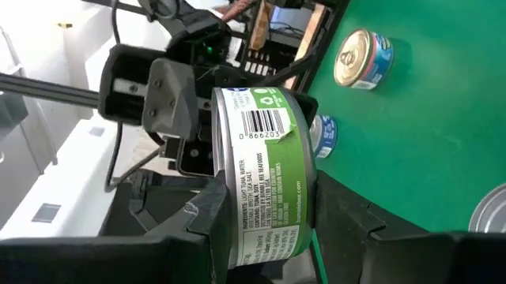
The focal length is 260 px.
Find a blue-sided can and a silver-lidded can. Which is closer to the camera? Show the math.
Blue-sided can: at (364, 58), depth ≈ 34.8 cm
Silver-lidded can: at (262, 151), depth ≈ 9.4 cm
Compare the depths: 9.4 < 34.8
Closer: silver-lidded can
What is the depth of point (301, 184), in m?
0.094
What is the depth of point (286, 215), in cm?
9.4
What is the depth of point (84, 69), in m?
3.736
